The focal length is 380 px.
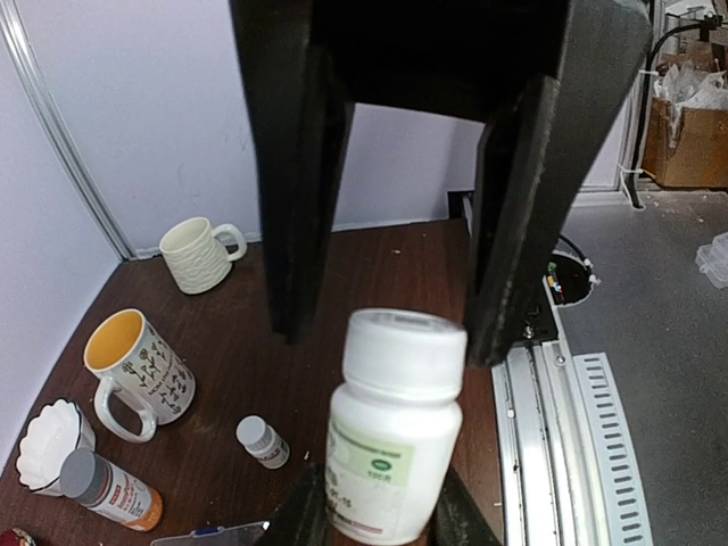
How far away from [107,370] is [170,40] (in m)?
0.49

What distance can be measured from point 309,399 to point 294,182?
362 mm

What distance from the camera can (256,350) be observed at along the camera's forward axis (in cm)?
45.7

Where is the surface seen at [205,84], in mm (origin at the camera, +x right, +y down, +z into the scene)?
(-270, -317, 511)

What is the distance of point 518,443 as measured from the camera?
0.32 m

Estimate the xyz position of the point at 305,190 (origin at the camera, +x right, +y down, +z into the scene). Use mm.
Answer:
(-12, -17, 66)

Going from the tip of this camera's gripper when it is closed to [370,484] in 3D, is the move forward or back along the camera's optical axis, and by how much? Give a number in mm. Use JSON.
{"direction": "back", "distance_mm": 25}

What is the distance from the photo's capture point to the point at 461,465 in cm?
31.2

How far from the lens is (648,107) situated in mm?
452

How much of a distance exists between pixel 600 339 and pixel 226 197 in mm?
629

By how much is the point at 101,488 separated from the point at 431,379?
0.34m

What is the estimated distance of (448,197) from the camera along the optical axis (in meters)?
0.62

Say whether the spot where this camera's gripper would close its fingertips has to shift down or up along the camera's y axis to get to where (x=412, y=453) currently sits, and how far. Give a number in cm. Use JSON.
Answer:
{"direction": "up", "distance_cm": 2.1}

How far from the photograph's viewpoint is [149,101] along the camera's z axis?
1.728ft

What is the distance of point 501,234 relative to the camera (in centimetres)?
6.7

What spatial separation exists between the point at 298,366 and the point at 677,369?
0.43 metres

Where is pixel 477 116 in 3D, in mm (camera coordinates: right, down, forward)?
(31, -52, 108)

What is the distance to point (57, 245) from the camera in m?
0.56

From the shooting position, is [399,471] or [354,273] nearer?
[399,471]

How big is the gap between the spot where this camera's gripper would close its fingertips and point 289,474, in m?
0.28

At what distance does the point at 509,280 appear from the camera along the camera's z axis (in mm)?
67

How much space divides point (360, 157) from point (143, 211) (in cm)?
46.2

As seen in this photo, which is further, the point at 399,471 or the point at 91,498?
the point at 91,498

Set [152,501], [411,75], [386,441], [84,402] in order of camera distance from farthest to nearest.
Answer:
1. [84,402]
2. [152,501]
3. [411,75]
4. [386,441]

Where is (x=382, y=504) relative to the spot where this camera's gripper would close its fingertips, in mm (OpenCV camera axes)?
(0, -9, -25)

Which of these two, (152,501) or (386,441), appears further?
(152,501)

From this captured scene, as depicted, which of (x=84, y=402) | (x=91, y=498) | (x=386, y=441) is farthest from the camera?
(x=84, y=402)
